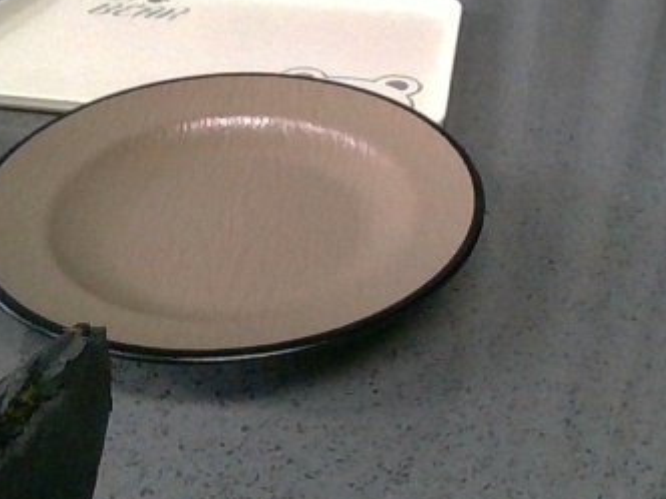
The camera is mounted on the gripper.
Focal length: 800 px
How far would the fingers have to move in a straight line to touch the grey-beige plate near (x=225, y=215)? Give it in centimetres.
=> 28.8 cm
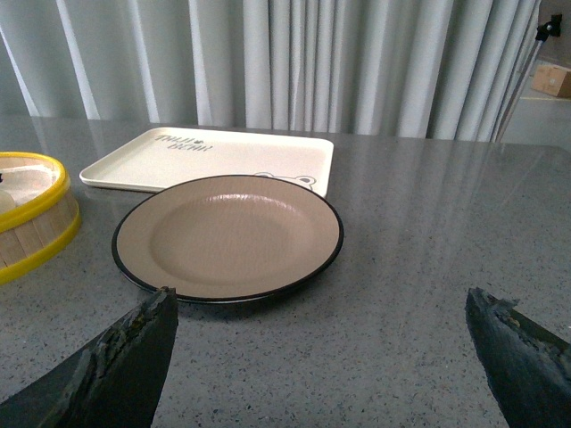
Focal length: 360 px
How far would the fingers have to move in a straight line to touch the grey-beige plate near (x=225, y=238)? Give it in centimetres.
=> 28.9 cm
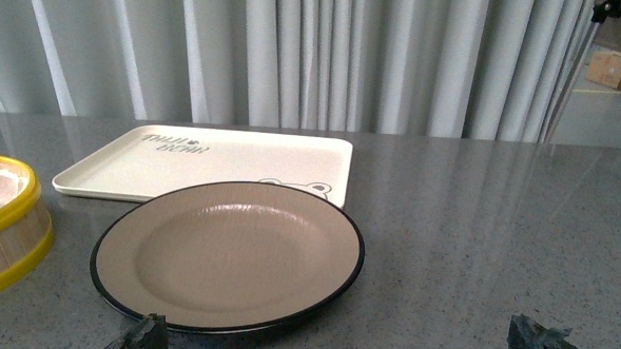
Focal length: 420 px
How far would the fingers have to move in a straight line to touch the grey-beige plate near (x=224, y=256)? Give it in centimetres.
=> 28.9 cm
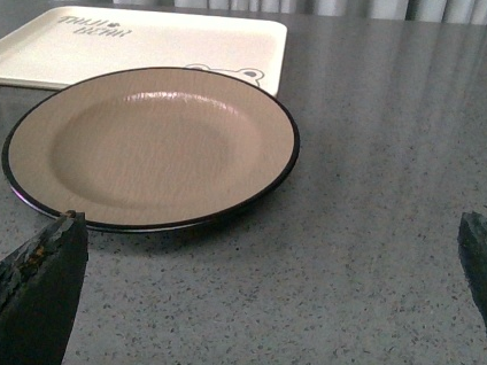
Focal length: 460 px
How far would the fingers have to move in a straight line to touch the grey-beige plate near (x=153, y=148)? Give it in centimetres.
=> 28.9 cm
